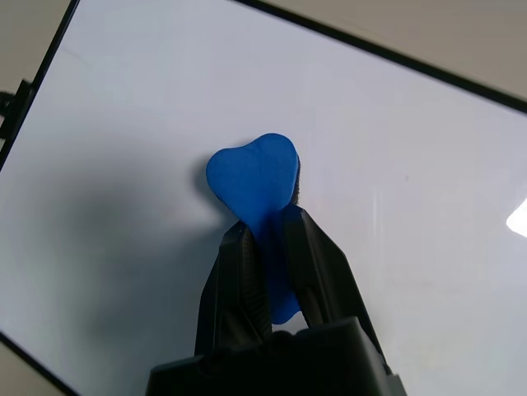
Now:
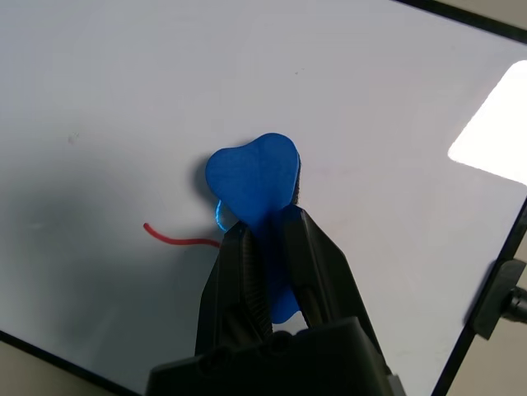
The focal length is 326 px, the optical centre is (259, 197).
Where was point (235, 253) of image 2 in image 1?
on the gripper
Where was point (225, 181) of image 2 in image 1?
moved
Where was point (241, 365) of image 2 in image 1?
on the gripper
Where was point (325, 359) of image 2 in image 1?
on the gripper
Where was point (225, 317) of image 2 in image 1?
on the gripper
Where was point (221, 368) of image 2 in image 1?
on the gripper
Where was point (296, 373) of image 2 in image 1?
on the gripper
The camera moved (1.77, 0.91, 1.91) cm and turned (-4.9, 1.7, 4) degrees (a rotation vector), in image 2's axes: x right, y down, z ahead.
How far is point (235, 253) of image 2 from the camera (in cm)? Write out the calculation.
Match in image 1: it moves with the camera, so can't triangulate
Estimated depth ≈ 10.3 cm
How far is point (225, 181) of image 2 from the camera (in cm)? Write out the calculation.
Match in image 1: it moved, so can't triangulate
Estimated depth ≈ 13.0 cm
